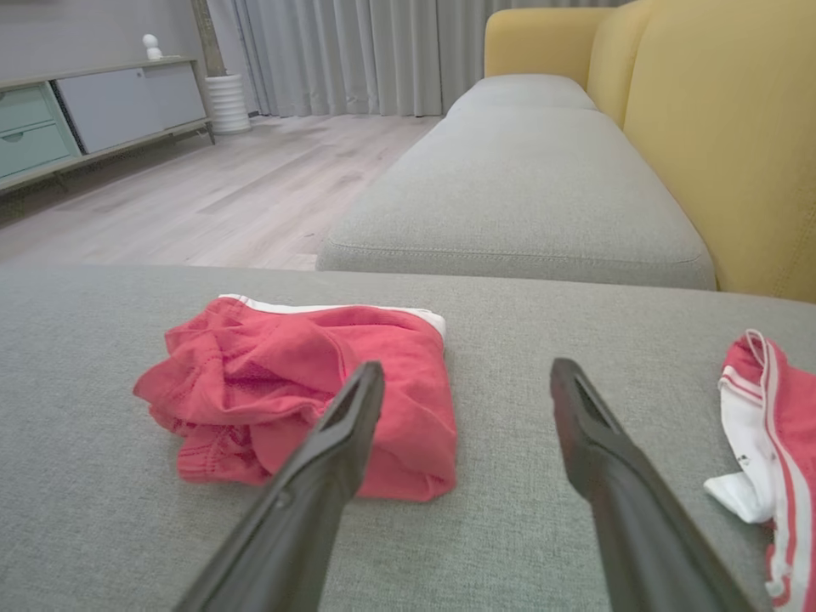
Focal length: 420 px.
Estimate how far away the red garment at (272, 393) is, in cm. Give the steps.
Actual span ≈ 16.2 cm
Edges: (136, 382), (452, 408)
Span in the image = sqrt((452 - 136)^2 + (408 - 382)^2) = 317 px
Depth = focal length * actual span / span in the image = 420 * 16.2 / 317 = 21.5 cm
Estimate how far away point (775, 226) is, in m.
0.48
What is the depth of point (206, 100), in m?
2.68
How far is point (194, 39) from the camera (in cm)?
278.0
